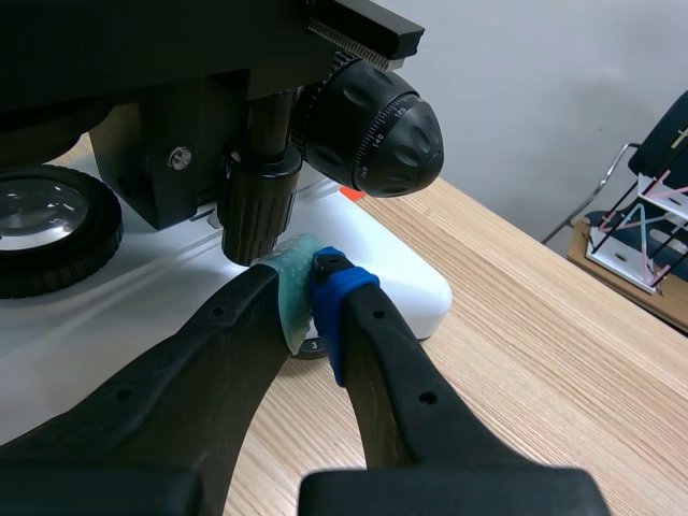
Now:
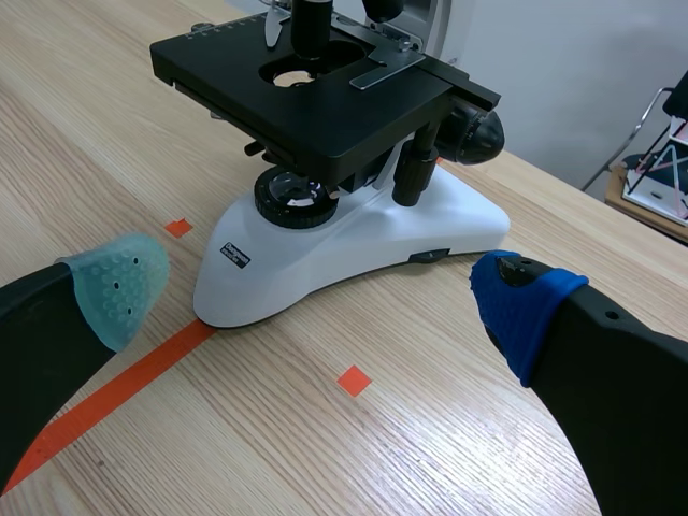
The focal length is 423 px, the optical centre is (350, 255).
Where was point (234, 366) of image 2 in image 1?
out of view
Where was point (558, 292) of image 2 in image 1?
on the gripper
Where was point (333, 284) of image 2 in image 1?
hidden
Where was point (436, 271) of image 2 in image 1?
[326, 371]
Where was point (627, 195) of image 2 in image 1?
[590, 254]
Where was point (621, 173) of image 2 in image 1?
[584, 230]
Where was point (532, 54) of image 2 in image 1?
[496, 95]
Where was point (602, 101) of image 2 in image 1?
[566, 152]
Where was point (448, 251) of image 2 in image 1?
hidden
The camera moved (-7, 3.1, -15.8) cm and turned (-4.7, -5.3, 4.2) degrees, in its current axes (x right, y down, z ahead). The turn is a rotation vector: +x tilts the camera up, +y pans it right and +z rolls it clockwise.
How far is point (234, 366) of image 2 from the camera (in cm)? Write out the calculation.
Match in image 1: out of view, so can't triangulate
Depth by eye ≈ 31.2 cm
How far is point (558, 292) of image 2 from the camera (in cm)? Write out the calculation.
Match in image 1: it moves with the camera, so can't triangulate
Depth by eye ≈ 8.8 cm
